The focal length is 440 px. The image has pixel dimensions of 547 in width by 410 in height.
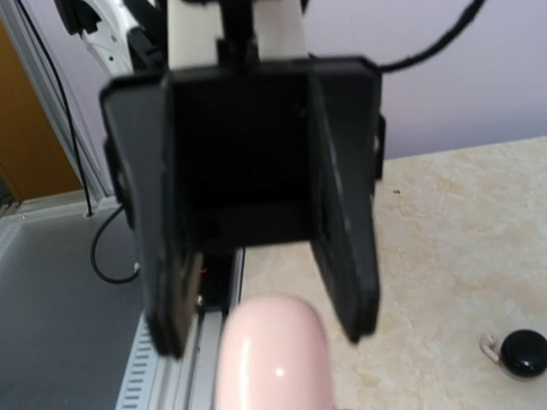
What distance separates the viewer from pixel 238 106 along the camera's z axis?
0.136m

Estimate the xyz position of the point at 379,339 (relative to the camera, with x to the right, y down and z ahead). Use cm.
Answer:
(11.6, 14.2, 44.2)

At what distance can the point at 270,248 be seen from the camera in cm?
59.2

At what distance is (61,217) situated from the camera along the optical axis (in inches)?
30.64

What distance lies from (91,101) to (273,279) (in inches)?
17.01

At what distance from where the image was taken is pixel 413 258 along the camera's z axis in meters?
0.520

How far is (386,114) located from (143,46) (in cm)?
50.8

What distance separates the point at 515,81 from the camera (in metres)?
0.652

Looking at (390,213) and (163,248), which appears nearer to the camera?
(163,248)

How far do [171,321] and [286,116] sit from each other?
0.256ft

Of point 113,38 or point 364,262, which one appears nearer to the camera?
point 364,262

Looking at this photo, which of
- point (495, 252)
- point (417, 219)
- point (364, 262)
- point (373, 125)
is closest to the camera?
point (364, 262)

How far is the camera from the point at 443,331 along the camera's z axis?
0.429 m

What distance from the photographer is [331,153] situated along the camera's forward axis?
0.358ft

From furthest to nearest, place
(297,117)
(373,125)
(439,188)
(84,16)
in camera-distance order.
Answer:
1. (439,188)
2. (84,16)
3. (297,117)
4. (373,125)

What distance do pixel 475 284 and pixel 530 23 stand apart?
43.2cm

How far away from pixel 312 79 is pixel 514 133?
2.367 feet

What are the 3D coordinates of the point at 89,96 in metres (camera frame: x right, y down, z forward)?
(-0.302, -0.182, 0.689)

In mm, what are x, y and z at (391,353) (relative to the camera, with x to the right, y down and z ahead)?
(126, 151, 425)

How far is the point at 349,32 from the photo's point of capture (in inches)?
24.37

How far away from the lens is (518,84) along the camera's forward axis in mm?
654

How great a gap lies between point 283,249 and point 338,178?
0.486m

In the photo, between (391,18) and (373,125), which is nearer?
(373,125)
